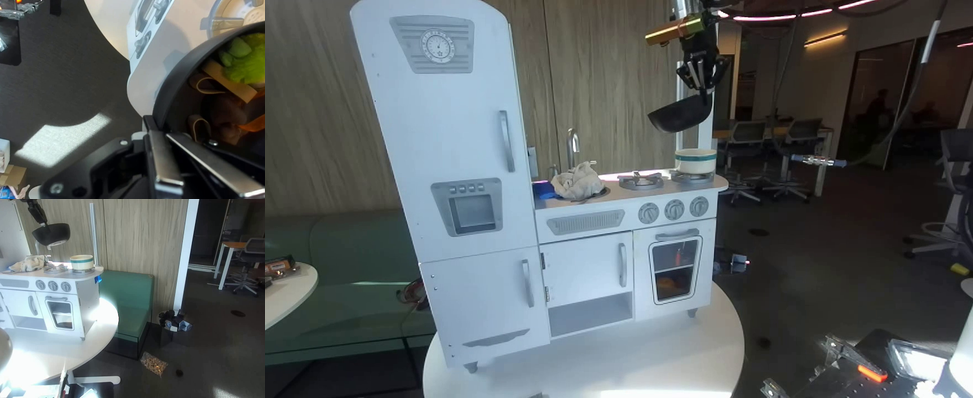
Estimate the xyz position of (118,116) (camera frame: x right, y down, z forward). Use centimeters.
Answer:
(-14.1, 16.8, 199.9)

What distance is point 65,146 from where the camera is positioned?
2.25 metres

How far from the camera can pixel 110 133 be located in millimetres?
2128

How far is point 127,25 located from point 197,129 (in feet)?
2.02

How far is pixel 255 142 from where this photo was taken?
0.22m

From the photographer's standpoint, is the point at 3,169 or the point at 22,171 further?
the point at 22,171

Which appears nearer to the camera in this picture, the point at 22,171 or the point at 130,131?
the point at 130,131

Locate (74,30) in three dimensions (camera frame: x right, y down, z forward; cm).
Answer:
(-43.6, -52.3, 150.7)

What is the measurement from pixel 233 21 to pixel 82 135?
2.02 m

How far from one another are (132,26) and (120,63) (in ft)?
3.67

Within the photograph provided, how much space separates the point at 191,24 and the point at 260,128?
0.20 metres

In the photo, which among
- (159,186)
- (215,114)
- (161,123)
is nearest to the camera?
(159,186)

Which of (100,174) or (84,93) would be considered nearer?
(100,174)

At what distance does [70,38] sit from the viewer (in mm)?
1546

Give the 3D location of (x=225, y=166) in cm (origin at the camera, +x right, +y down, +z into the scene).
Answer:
(4.1, 3.0, 9.4)

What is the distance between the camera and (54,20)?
4.784 feet

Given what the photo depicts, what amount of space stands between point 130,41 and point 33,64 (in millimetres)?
1411

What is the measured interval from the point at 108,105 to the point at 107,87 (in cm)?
20.3

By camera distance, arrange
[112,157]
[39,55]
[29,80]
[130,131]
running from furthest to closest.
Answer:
1. [130,131]
2. [29,80]
3. [39,55]
4. [112,157]

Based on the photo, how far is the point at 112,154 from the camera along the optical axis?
0.336 ft

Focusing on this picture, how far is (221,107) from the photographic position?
0.667 ft

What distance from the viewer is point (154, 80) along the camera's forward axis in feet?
1.27

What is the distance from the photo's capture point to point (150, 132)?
0.443 feet
